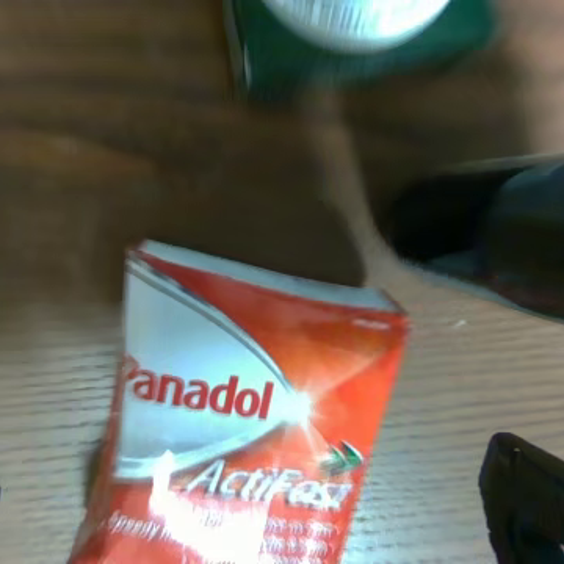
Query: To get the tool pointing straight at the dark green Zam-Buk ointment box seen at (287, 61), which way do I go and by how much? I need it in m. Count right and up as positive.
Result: (0.015, 0.066)
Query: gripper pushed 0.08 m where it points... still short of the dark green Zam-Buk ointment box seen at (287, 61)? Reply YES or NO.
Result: NO.
